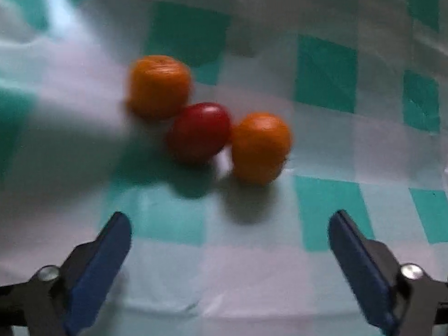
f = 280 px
Tell me if the red fruit is wider than 2 centimeters. Answer in JSON.
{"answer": true}
What is the direct line distance between the red fruit at (199,132) and the checked tabletop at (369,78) (centimetres)? Answer in JSON.
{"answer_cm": 15.9}
